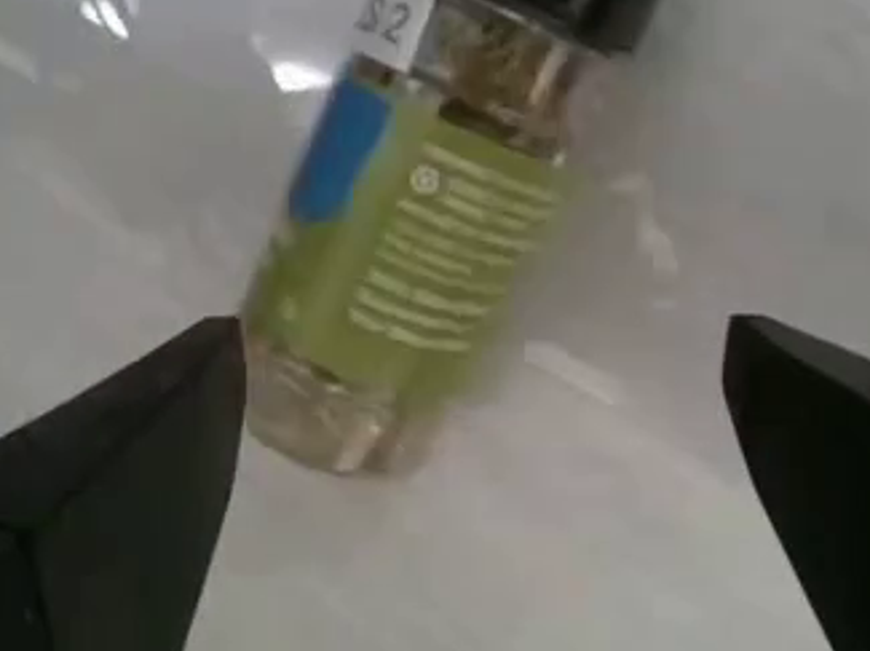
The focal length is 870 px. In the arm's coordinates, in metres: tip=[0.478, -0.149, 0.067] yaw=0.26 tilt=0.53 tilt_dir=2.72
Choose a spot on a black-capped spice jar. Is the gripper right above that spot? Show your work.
Black-capped spice jar: pixel (437, 178)
Where the gripper would land: (597, 287)
Offset right in the picture ≈ -0.017 m
Offset up in the picture ≈ 0.022 m
Picture right, in the arm's axes = (cos(yaw), sin(yaw)) = (cos(0.26), sin(0.26)) = (0.966, 0.257)
Picture up, in the arm's axes = (-sin(yaw), cos(yaw)) = (-0.257, 0.966)
Move = offset right × picture right + offset up × picture up = -0.017 × (0.966, 0.257) + 0.022 × (-0.257, 0.966) = (-0.022, 0.017) m
Target = tip + move = (0.478, -0.149) + (-0.022, 0.017) = (0.456, -0.132) m
Length of the move = √((-0.022)² + 0.017²) = 0.028 m
Lined up (within 0.02 m)? 0.028 ≥ 0.02, so no
